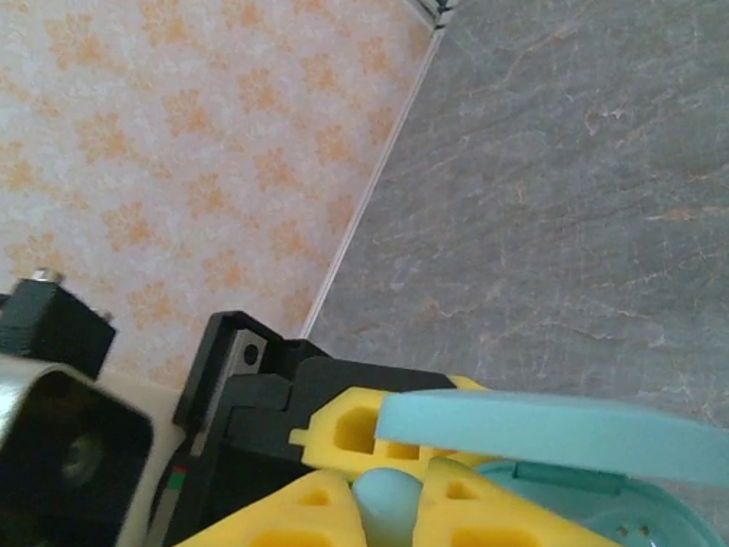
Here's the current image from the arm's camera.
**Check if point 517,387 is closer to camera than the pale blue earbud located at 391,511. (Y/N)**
N

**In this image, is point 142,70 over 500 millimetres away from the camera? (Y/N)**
Y

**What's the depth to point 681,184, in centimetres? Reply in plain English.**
From where the picture was taken, point 681,184 is about 42.3 centimetres away.

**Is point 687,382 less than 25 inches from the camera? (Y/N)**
Y

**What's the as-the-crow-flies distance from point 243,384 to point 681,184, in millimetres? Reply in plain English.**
Taking depth into account, point 243,384 and point 681,184 are 403 millimetres apart.

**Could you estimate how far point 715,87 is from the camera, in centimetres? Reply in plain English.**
Relative to the camera, point 715,87 sits at a depth of 43.4 centimetres.

